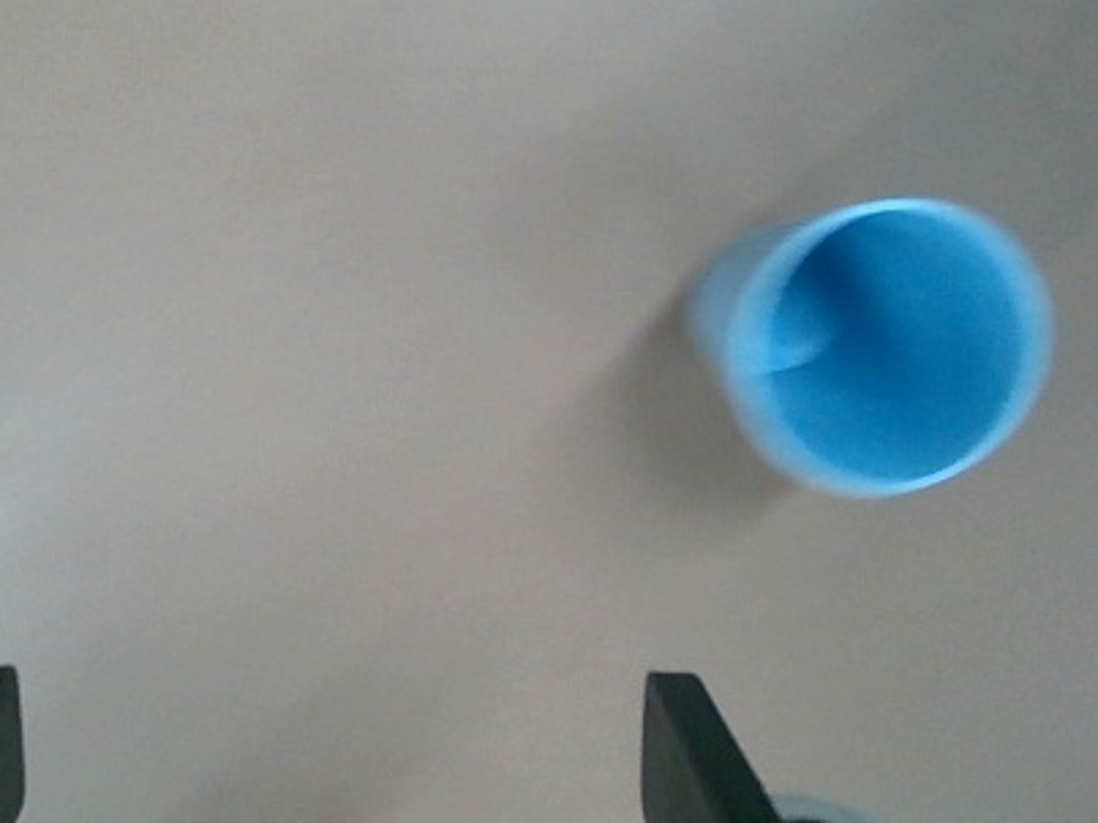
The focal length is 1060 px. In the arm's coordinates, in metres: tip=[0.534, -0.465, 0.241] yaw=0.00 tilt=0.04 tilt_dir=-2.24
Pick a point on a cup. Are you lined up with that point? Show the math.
Cup: at (870, 336)
Where the gripper would land: (389, 421)
Gap right in the image: about 0.170 m
Gap up in the image: about 0.034 m
Image right, in the arm's axes = (cos(yaw), sin(yaw)) = (cos(0.00), sin(0.00)) = (1.000, 0.000)
Image up, in the arm's axes = (-sin(yaw), cos(yaw)) = (0.000, 1.000)
Move = gap right * image right + gap up * image up = 0.170 * (1.000, 0.000) + 0.034 * (0.000, 1.000) = (0.170, 0.034) m
New position = tip + move = (0.534, -0.465) + (0.170, 0.034) = (0.704, -0.431) m
Length of the move = sqrt(0.170^2 + 0.034^2) = 0.173 m
Lined up (within 0.02 m)? 0.173 >= 0.02, so no
